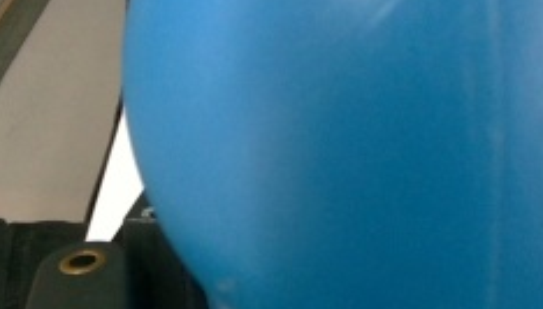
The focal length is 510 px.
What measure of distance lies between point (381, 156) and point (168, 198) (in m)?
0.03

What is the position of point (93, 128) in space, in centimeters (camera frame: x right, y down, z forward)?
(-42.1, -6.1, 122.7)

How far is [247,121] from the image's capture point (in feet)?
0.18

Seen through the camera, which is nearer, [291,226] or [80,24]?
[291,226]

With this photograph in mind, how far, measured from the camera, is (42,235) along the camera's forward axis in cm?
41.8

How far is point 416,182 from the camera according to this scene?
2.06 inches

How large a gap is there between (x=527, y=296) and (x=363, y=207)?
2.1cm

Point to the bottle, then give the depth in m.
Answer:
(437, 117), 0.051 m

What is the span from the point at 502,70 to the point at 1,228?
43.1cm

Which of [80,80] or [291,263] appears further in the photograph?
[80,80]

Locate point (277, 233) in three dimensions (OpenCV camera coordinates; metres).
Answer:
(0.001, 0.009, 0.057)

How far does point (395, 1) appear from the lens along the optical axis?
0.164ft

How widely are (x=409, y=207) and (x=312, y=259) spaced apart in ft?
0.04

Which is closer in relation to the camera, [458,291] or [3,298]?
[458,291]

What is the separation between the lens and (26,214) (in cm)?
110.0

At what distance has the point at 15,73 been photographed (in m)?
1.35

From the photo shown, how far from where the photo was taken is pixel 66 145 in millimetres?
1202

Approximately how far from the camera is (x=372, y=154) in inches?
2.07
